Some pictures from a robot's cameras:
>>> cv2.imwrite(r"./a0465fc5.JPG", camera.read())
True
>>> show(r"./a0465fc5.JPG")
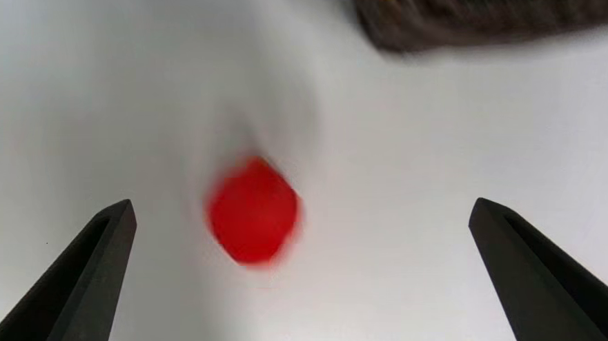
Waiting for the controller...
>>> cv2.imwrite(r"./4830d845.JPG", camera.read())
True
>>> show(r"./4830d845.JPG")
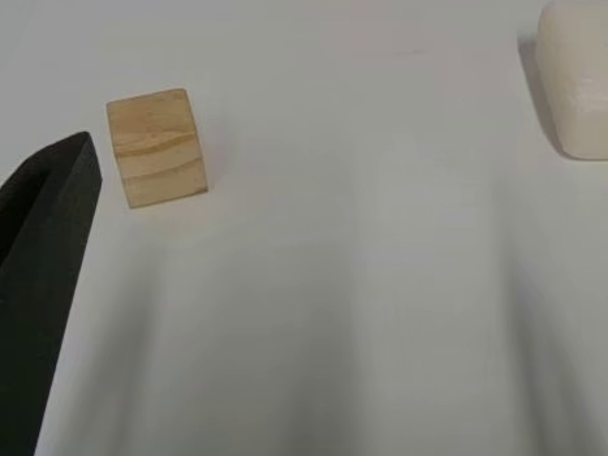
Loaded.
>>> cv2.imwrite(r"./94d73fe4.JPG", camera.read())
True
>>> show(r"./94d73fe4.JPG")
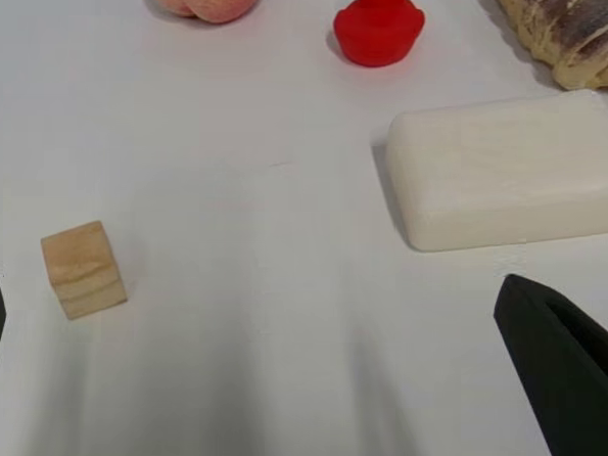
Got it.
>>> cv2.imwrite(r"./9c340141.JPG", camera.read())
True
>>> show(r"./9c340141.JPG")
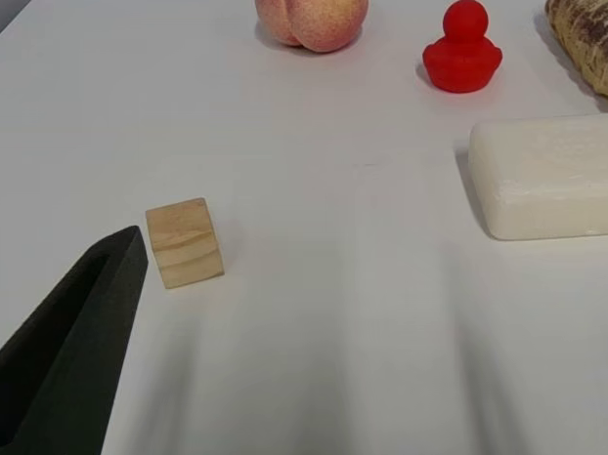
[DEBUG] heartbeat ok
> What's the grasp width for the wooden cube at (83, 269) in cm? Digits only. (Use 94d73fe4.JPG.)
2.6
